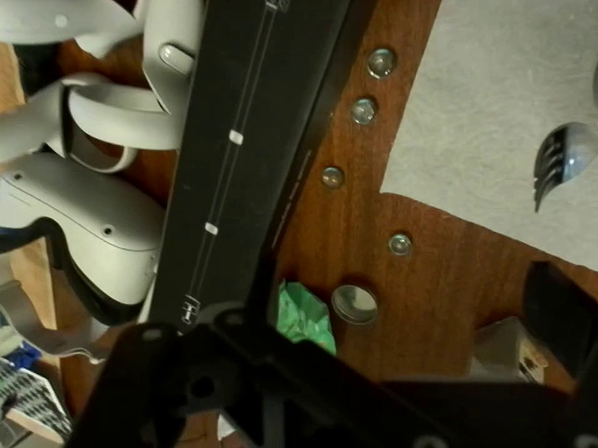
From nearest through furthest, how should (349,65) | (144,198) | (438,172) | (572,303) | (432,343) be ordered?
(572,303), (349,65), (438,172), (432,343), (144,198)

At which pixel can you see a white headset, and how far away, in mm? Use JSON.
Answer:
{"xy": [89, 212], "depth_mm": 398}

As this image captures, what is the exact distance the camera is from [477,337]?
373 mm

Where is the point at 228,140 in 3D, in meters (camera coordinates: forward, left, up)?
(0.310, 0.047, 0.056)

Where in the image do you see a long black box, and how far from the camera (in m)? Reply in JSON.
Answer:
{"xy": [235, 142], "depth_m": 0.308}

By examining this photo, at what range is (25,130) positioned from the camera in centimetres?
37.1

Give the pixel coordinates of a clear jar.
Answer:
(497, 349)

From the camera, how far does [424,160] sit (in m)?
0.329

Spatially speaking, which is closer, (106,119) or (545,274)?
(545,274)

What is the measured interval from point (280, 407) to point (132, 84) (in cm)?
37.5

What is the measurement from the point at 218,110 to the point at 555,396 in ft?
0.854

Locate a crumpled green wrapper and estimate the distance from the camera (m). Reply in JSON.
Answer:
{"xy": [304, 313], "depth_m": 0.416}

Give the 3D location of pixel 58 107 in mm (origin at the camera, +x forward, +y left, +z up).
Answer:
(385, 199, 96)

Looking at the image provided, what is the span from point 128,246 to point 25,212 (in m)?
0.089

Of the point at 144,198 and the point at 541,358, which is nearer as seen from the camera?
the point at 541,358

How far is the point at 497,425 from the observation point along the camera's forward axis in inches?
3.24

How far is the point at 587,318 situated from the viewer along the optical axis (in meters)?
0.123

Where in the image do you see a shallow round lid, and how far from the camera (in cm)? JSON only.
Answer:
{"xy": [354, 305], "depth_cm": 41.3}

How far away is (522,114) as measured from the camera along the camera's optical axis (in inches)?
11.42

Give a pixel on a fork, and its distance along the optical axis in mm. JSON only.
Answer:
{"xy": [574, 152], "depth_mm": 177}

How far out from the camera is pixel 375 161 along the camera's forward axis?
0.347 m

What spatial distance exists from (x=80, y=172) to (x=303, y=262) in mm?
223

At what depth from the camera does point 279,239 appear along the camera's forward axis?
38.9 centimetres
